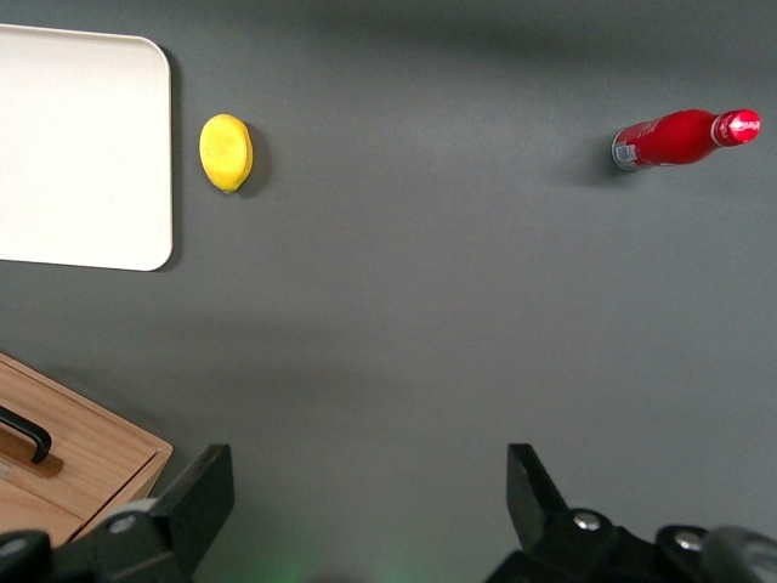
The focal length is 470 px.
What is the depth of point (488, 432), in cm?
63.9
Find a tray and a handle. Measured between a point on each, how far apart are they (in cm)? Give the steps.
Tray: pixel (85, 96), depth ≈ 54.3 cm
Handle: pixel (9, 418), depth ≈ 48.4 cm
Gap in the image plane ≈ 36.4 cm
Depth gap = 54.3 − 48.4 = 5.9 cm
Distance = √(gap in the image plane² + depth gap²) = √(36.4² + 5.9²) = 36.9 cm
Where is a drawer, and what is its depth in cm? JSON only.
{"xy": [103, 462], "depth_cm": 54.7}
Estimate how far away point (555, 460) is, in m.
0.650
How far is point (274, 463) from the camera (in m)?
0.644
